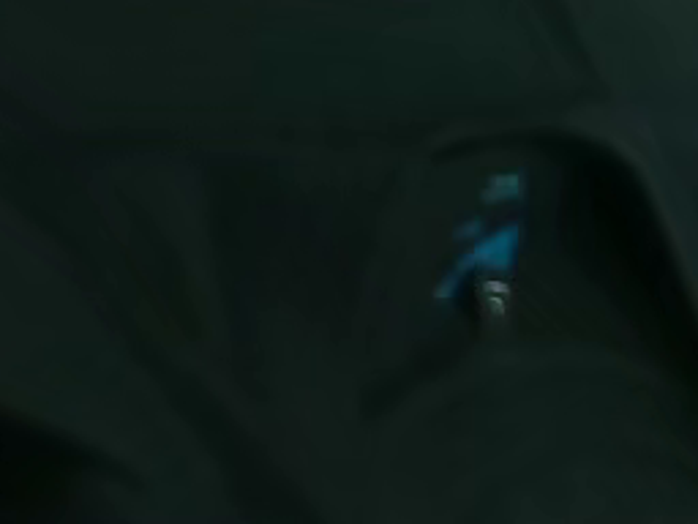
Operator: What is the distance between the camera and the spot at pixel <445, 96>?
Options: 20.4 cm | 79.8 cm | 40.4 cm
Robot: 40.4 cm
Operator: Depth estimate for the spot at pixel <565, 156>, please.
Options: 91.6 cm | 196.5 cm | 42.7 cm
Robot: 42.7 cm
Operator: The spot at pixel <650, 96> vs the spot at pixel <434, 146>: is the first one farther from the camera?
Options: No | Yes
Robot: Yes
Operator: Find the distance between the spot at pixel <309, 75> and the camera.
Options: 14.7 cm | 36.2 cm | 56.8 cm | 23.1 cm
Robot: 36.2 cm
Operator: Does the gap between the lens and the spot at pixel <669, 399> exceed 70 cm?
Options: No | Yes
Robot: No
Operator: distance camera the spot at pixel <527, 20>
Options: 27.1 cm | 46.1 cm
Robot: 46.1 cm
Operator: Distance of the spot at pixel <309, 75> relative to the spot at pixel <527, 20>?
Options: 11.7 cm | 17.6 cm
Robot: 11.7 cm
